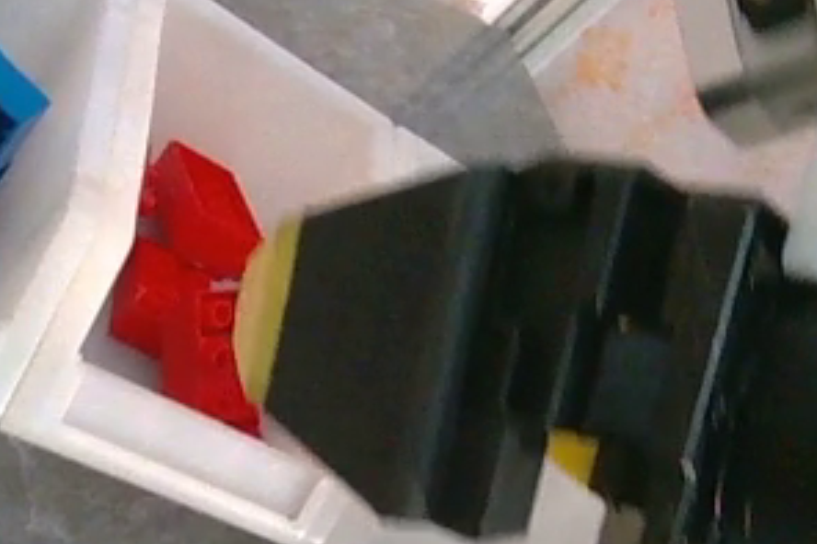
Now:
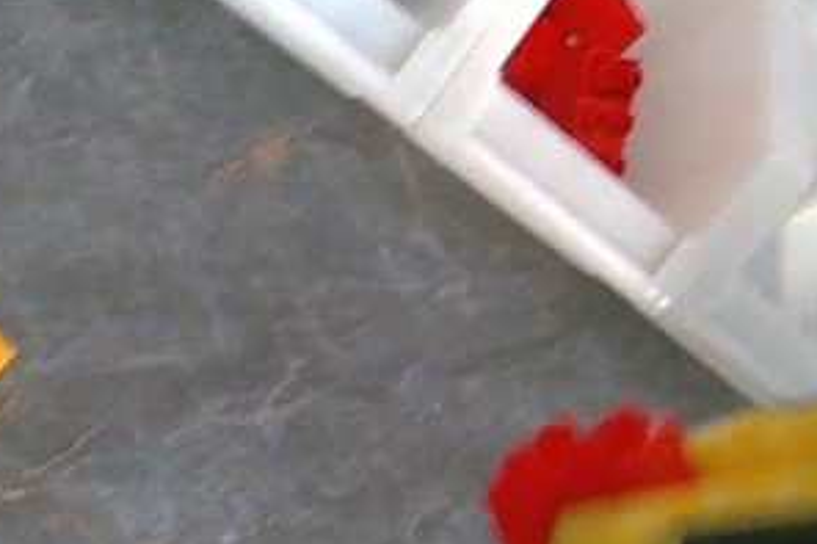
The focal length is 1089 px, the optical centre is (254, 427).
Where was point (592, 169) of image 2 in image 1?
[206, 430]
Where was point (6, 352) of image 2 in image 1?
out of view
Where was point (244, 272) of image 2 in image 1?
out of view
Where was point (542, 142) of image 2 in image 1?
[145, 413]
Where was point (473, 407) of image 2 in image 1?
out of view
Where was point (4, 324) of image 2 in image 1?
out of view
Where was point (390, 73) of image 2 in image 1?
out of view
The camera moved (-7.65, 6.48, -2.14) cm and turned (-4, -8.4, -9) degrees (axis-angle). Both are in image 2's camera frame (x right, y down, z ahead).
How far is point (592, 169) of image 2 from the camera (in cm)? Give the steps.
Match in image 1: (206, 430)
Lens distortion: small
Without the rotation = (206, 430) rotated by (4, 8.4, 9) degrees = (372, 359)
Parallax in x = 372 - 592 = -220 px
Pixels from centre = 372 - 254 = 118 px
Depth = (focal length * move right - pixels from centre * move ahead) / parallax = (1089 * (-7.65) - 118 * (-2.14)) / (-220) = (-8330.85 - (-252.52)) / (-220) = -8078.33 / (-220) = 36.7 cm
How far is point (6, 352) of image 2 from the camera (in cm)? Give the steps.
Match in image 1: out of view, so can't triangulate
Estimated depth ~ 25.8 cm
